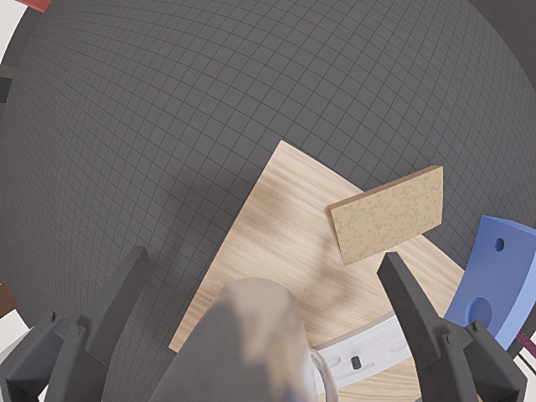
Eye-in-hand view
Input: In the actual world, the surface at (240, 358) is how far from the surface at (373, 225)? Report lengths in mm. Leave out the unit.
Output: 127
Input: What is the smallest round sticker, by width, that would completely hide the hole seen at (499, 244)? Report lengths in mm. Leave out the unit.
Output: 13
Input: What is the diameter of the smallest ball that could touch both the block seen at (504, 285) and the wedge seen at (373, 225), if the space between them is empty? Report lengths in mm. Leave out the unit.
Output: 64
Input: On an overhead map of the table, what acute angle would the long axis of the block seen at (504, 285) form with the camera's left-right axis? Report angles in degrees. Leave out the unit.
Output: 84
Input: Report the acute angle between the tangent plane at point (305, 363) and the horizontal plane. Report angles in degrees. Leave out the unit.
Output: 87
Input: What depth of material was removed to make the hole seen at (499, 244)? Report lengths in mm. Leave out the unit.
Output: 13
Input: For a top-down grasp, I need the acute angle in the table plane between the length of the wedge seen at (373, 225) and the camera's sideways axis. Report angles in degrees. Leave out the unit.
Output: 20
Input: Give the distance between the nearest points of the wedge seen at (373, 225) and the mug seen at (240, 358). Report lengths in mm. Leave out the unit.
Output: 49
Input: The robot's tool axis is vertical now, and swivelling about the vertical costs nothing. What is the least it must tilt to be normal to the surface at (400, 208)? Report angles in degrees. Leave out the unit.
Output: 14
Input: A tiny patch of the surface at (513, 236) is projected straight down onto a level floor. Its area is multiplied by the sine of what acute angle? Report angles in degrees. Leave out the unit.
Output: 0
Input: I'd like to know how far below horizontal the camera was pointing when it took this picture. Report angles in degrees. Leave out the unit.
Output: 79
